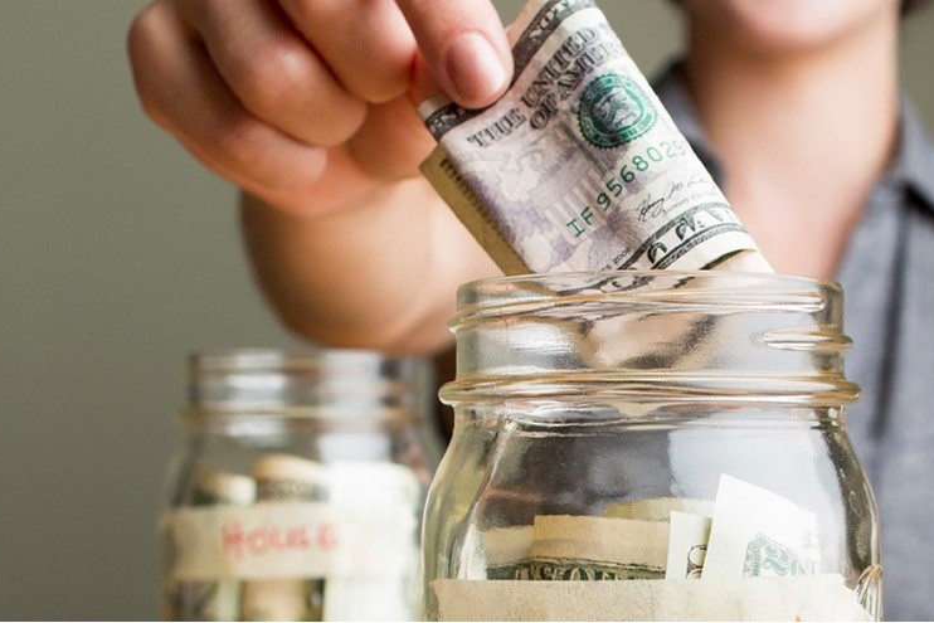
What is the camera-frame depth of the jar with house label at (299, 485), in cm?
69.6
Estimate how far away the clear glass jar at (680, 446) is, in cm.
42.0
